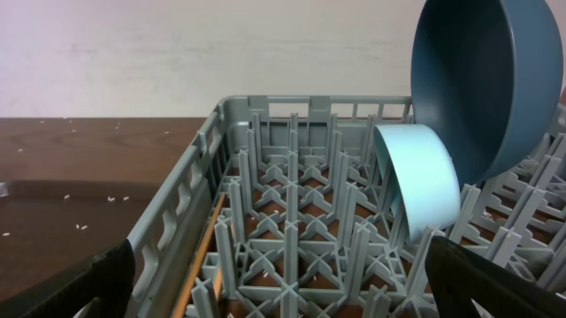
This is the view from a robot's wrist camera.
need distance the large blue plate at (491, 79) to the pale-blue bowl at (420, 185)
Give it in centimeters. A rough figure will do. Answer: 16 centimeters
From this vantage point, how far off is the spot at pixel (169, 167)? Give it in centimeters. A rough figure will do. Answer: 45 centimeters
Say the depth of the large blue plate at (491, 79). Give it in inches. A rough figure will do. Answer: 11 inches
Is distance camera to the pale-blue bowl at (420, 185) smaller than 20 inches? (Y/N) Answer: Y
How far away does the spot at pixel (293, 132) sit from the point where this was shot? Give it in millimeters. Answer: 411 millimeters
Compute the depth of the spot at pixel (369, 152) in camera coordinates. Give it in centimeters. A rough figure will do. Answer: 42 centimeters
